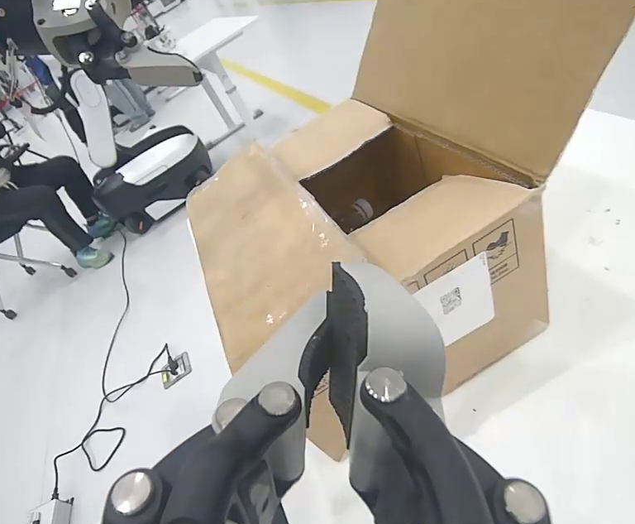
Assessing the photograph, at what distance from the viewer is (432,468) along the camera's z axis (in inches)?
2.67

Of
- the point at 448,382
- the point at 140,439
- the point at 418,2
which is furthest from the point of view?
the point at 140,439

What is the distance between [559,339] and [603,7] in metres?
0.25

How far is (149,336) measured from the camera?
1662mm

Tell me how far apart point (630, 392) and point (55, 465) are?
1.68 m

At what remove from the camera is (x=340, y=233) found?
295mm

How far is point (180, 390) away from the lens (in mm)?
1360

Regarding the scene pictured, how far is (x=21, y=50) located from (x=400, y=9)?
0.34 metres

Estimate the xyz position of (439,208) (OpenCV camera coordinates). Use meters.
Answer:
(0.083, -0.037, 0.281)

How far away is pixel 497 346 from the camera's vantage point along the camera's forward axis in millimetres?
332

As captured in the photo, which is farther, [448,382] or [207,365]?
[207,365]

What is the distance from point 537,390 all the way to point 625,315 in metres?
0.10

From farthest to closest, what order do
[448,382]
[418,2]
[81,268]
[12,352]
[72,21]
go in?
[81,268] → [12,352] → [418,2] → [448,382] → [72,21]

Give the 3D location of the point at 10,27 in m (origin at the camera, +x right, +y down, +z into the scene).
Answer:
(-0.217, -0.164, 0.283)

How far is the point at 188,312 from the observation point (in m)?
1.67

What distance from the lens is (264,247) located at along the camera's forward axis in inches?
13.02

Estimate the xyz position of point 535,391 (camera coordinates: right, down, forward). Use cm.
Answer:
(18.2, 11.1, 31.8)

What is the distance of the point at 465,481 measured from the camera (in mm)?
65

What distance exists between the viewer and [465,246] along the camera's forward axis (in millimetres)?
254

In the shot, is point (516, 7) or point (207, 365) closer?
point (516, 7)

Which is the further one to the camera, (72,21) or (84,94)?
(84,94)

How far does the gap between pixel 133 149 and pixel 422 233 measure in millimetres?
2435

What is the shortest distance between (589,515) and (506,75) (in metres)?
0.32
